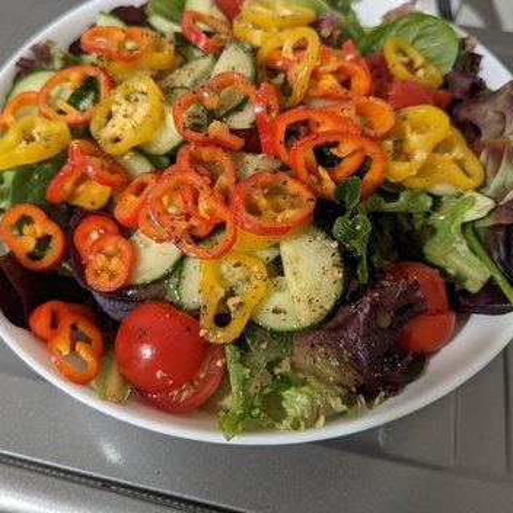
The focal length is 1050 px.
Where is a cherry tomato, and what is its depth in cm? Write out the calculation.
Position in the image: (159, 347)
Endpoints: (130, 312), (188, 381)
Size in the image = √((188 - 130)² + (381 - 312)²) = 90 px
Physical size ≈ 3.0 cm
Depth = focal length · physical size / size in the image = 1050 · 3.0 / 90 = 35.0 cm
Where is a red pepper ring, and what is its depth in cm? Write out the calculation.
Position in the image: (343, 152)
Endpoints: (290, 161), (384, 161)
Size in the image = 384 - 290 = 94 px
Physical size ≈ 3.2 cm
Depth = focal length · physical size / size in the image = 1050 · 3.2 / 94 = 35.7 cm
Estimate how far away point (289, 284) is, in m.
0.351
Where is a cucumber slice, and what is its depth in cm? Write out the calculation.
Position in the image: (312, 276)
Endpoints: (311, 226), (312, 324)
Size in the image = √((312 - 311)² + (324 - 226)²) = 98 px
Physical size ≈ 3.3 cm
Depth = focal length · physical size / size in the image = 1050 · 3.3 / 98 = 35.4 cm
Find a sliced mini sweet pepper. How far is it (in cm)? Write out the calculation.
Position in the image: (232, 292)
Endpoints: (214, 343), (244, 254)
Size in the image = √((244 - 214)² + (343 - 254)²) = 94 px
Physical size ≈ 3.1 cm
Depth = focal length · physical size / size in the image = 1050 · 3.1 / 94 = 34.6 cm
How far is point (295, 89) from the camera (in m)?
0.379
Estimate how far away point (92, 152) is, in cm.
37.5
